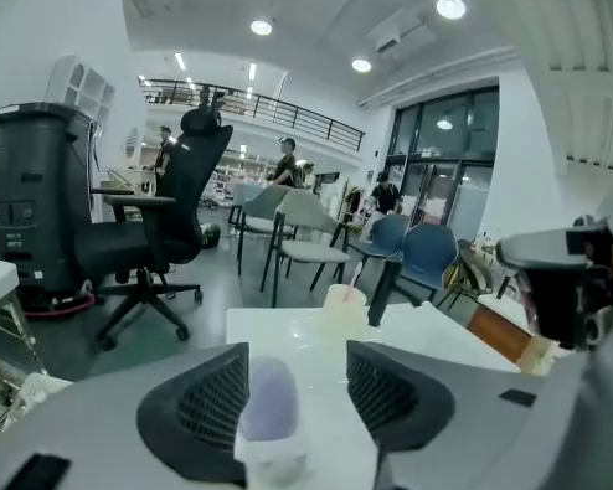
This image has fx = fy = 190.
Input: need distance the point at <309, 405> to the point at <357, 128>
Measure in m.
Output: ~7.324 meters
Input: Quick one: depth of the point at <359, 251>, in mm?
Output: ~1693 millimeters
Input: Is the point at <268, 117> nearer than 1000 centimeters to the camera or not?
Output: Yes
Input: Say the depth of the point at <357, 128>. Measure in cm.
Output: ~587.0 centimeters
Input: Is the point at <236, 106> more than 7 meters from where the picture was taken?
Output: No
